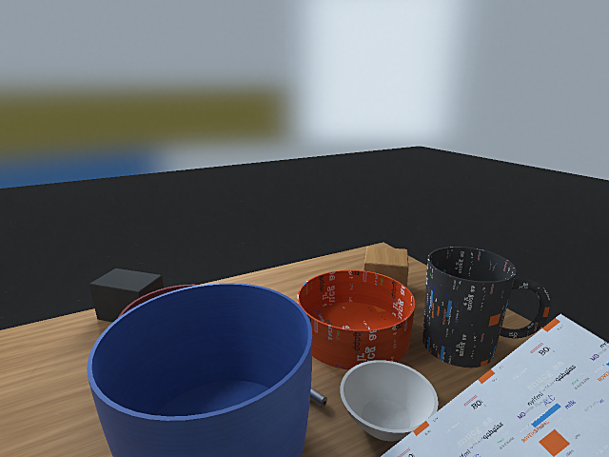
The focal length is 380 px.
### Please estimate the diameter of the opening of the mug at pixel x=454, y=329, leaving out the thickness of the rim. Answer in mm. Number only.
83

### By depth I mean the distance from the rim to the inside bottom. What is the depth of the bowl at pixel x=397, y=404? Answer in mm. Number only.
29

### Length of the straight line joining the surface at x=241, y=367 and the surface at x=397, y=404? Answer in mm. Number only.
154

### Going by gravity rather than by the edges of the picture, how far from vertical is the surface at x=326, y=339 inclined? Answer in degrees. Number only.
1

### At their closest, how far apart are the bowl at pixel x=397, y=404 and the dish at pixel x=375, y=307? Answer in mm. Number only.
22

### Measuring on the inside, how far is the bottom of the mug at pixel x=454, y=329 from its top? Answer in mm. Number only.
101

